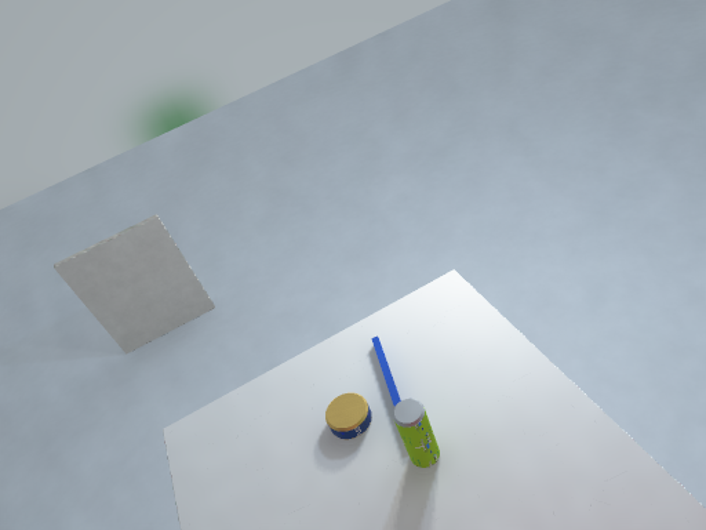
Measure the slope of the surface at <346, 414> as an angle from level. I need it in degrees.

0

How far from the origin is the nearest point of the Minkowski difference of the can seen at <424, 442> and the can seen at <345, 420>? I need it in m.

0.097

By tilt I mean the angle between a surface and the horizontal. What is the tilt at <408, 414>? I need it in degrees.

1

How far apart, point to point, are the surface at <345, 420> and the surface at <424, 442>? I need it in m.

0.182

